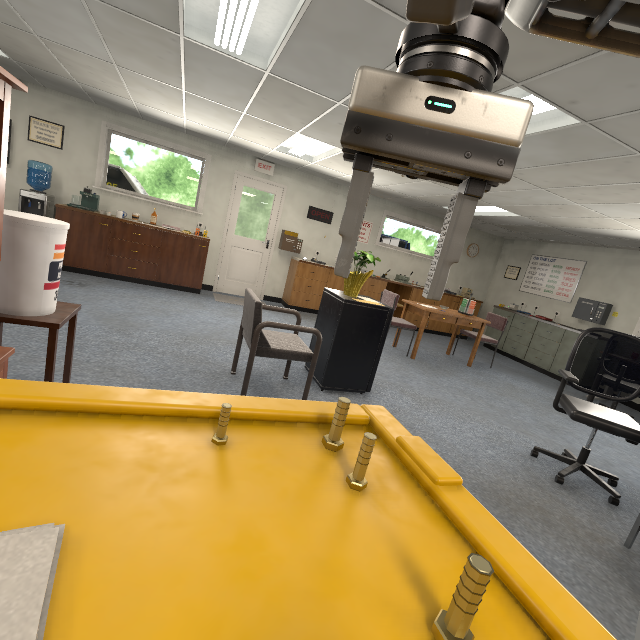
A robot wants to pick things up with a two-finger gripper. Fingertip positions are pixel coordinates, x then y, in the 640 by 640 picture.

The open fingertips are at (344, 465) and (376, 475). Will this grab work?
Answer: Yes

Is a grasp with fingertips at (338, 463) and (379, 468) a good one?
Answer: Yes

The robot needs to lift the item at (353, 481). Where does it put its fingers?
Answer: [[335, 465], [384, 471]]

